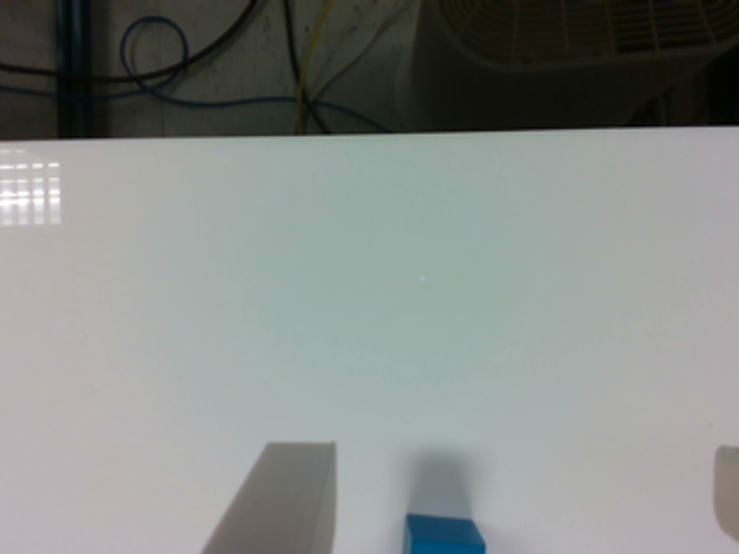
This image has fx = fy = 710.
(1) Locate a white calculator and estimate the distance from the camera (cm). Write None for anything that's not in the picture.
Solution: None
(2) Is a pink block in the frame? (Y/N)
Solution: N
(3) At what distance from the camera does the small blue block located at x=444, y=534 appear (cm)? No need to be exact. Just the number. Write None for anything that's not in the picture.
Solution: 29
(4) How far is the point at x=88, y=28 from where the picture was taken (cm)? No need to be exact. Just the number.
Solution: 125
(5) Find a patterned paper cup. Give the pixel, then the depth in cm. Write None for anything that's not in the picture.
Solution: None
